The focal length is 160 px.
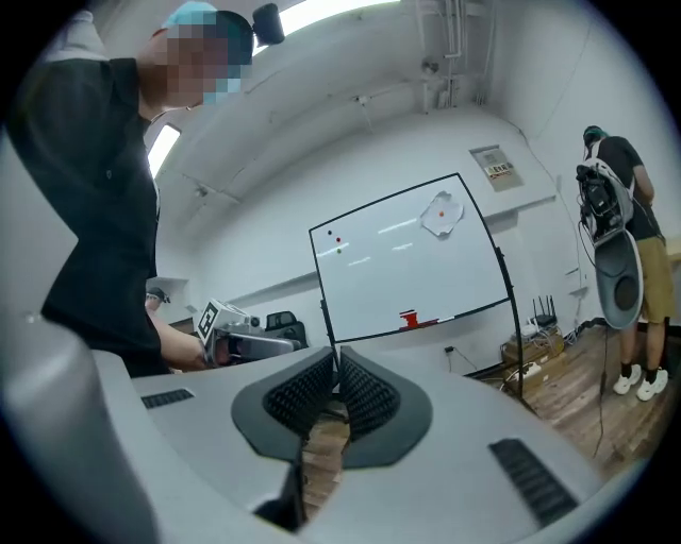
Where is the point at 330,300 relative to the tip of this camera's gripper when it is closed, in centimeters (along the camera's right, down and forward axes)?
(-6.8, 15.2, 102.7)

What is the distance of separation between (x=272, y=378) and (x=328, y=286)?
1.09 meters

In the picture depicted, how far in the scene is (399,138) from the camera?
4.725 ft

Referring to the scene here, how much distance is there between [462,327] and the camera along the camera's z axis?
107.1 cm

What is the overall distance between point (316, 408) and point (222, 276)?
9.296 ft

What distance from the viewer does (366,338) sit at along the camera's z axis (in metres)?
1.03

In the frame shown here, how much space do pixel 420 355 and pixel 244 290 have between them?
7.243 ft

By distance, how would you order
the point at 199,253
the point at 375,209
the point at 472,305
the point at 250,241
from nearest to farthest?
the point at 472,305
the point at 375,209
the point at 250,241
the point at 199,253

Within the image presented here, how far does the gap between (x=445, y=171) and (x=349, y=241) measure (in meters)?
1.23

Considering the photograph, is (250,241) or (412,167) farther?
(250,241)

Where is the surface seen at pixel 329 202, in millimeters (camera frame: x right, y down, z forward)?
(-125, -754, 1668)

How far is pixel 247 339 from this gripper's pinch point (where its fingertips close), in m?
0.15

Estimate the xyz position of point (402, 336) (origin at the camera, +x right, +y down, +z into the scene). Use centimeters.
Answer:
(51.1, 53.6, 122.9)

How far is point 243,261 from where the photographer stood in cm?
207.0

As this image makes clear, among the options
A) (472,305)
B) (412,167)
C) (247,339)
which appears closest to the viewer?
(247,339)

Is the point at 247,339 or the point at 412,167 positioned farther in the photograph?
the point at 412,167

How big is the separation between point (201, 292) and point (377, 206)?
10.756 feet

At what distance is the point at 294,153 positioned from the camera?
1.75m

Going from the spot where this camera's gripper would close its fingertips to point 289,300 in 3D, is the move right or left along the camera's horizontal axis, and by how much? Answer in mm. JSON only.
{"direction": "left", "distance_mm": 584}

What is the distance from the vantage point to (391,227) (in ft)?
3.34

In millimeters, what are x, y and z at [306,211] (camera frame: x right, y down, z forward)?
(-387, -684, 1759)

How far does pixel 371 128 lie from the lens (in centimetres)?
156.8

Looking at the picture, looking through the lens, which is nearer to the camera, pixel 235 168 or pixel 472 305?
pixel 472 305

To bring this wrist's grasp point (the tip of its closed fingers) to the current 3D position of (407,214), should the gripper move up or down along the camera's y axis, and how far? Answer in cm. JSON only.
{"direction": "up", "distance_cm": 43.3}

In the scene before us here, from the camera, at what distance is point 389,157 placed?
1.47 metres

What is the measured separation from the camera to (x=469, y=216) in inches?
32.77

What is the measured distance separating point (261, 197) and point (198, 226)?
1.52m
